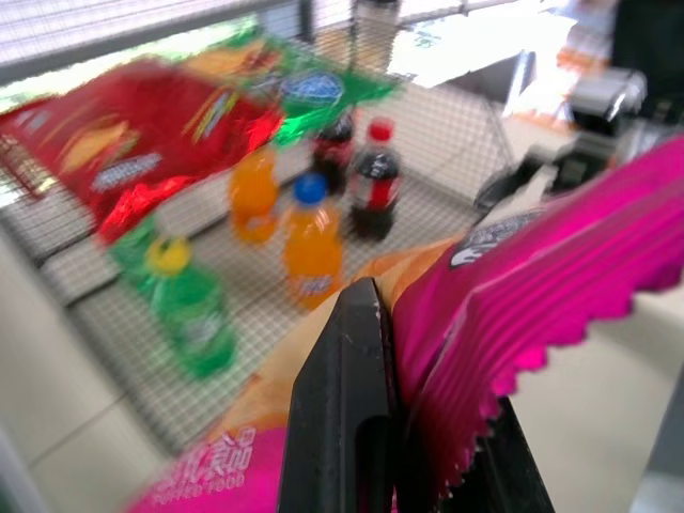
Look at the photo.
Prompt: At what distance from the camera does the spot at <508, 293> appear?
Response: 6 centimetres

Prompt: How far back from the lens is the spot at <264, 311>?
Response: 45 centimetres

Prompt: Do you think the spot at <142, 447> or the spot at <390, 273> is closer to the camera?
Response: The spot at <390, 273>

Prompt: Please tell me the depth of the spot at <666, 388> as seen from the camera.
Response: 41 centimetres

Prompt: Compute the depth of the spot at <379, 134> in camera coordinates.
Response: 46 centimetres

